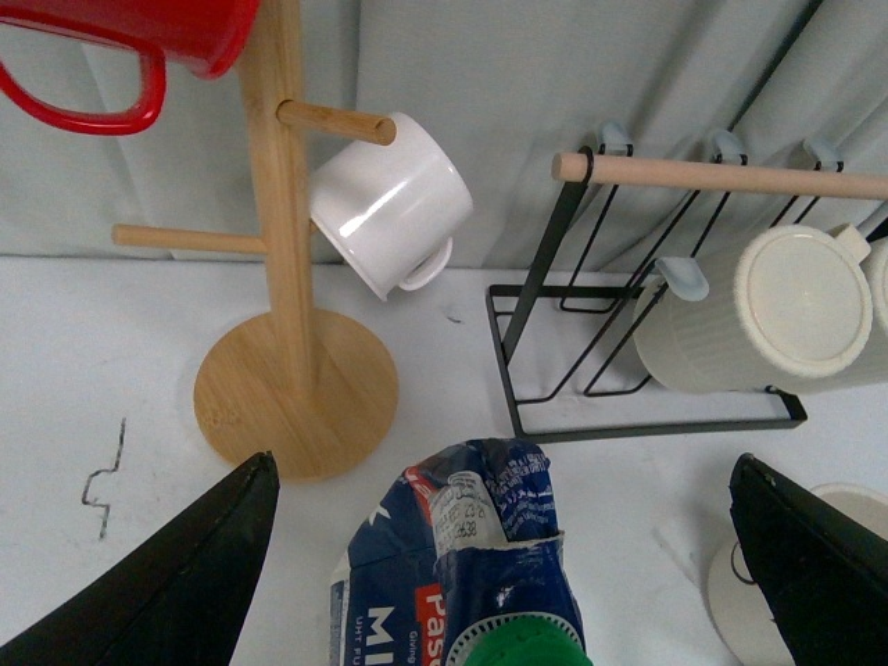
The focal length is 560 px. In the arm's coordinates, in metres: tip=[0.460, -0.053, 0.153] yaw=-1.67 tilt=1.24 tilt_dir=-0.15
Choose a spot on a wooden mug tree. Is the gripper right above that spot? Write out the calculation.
Wooden mug tree: pixel (287, 250)
Spot straight below the gripper: (457, 526)
Error right in the image ≈ -0.066 m
Error up in the image ≈ 0.138 m
Image right, in the arm's axes = (cos(yaw), sin(yaw)) = (cos(-1.67), sin(-1.67)) = (-0.099, -0.995)
Image up, in the arm's axes = (-sin(yaw), cos(yaw)) = (0.995, -0.099)
Move = error right · image right + error up · image up = -0.066 · (-0.099, -0.995) + 0.138 · (0.995, -0.099) = (0.144, 0.052) m
Goal = tip + move = (0.460, -0.053) + (0.144, 0.052) = (0.604, -0.001) m
Length of the move = √(0.144² + 0.052²) = 0.153 m
Lined up (within 0.02 m)? 0.153 ≥ 0.02, so no
